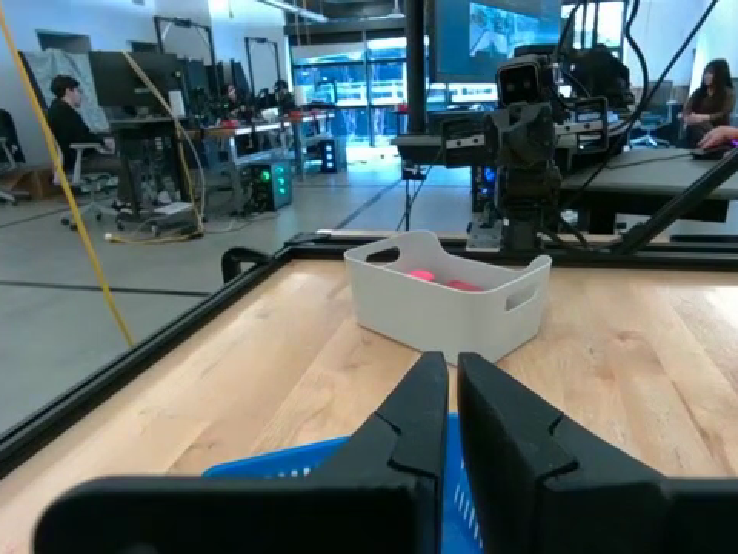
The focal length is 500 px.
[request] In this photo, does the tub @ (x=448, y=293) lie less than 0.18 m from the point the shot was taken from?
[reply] No
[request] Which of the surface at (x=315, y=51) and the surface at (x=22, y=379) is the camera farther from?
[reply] The surface at (x=315, y=51)
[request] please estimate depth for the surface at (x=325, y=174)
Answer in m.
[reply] ~5.36 m
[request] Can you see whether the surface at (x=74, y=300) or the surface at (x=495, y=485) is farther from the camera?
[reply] The surface at (x=74, y=300)
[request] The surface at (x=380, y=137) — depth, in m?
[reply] ~4.99 m
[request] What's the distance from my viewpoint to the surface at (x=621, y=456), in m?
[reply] ~0.06 m
